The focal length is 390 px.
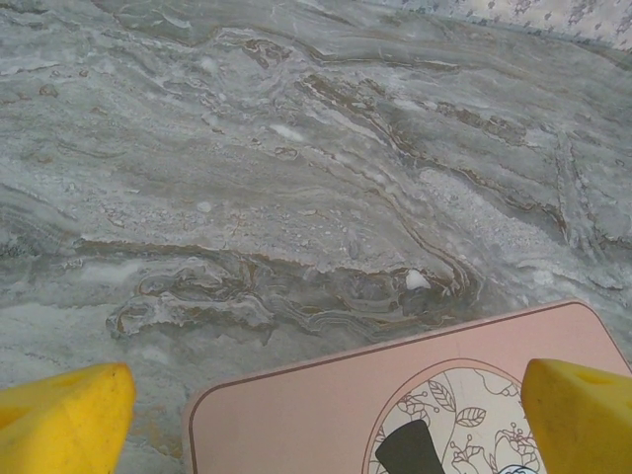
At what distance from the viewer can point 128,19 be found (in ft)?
1.274

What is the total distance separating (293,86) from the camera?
40.1 centimetres

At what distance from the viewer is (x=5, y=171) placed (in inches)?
10.76

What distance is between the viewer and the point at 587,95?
56.3 centimetres

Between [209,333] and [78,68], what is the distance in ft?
0.882

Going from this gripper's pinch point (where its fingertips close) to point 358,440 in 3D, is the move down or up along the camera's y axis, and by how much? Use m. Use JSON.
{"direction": "down", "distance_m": 0.052}

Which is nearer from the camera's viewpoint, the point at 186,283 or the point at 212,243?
the point at 186,283

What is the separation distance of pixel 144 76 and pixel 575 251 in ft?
1.477

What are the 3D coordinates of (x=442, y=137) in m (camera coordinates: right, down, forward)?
(0.133, -0.109, 0.423)

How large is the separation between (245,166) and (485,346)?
23.1 centimetres

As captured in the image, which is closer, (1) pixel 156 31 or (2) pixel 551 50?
(1) pixel 156 31

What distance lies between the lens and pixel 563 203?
419 mm

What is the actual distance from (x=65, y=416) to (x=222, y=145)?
29.2 cm

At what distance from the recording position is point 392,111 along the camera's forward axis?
0.423m

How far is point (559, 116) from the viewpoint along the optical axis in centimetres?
51.3

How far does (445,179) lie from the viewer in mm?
390

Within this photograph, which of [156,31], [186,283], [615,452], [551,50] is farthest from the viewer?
[551,50]

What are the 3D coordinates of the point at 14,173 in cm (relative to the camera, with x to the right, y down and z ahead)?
(-22.0, -4.6, 27.5)

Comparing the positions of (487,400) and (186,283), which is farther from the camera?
(186,283)

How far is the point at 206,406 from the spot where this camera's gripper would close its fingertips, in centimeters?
8.6

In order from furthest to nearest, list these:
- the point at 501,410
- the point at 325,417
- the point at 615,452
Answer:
the point at 501,410
the point at 325,417
the point at 615,452

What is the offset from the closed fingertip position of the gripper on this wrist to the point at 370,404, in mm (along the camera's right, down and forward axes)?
(21, 40, 80)

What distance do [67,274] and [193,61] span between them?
0.790 ft

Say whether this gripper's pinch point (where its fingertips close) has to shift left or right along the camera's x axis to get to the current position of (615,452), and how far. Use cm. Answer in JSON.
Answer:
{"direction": "right", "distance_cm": 4.9}

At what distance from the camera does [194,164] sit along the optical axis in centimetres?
31.9

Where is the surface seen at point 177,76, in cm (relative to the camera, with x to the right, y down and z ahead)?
(-13.6, -15.3, 36.6)

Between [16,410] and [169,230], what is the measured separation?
223mm
